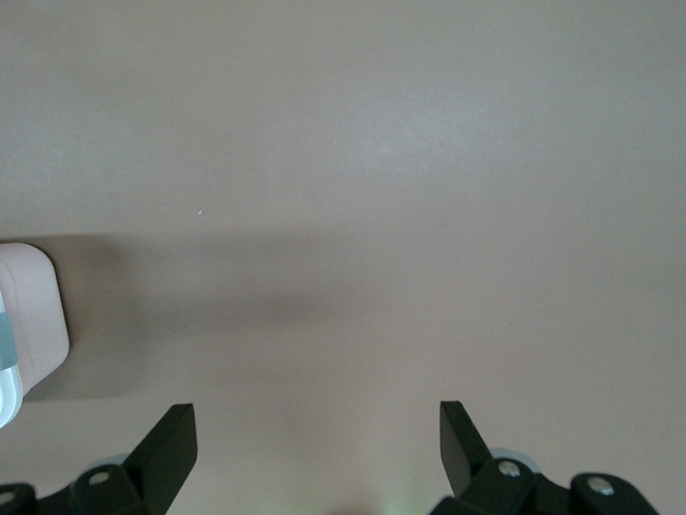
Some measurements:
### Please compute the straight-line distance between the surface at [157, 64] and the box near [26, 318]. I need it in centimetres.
37 centimeters.

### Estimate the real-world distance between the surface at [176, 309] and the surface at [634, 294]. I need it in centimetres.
67 centimeters.

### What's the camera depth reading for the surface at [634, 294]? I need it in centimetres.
60 centimeters.

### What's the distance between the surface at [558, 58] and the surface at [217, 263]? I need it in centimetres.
54 centimeters.

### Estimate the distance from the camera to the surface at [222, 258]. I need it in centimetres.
60 centimeters.

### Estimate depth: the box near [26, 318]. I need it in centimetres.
52 centimeters.

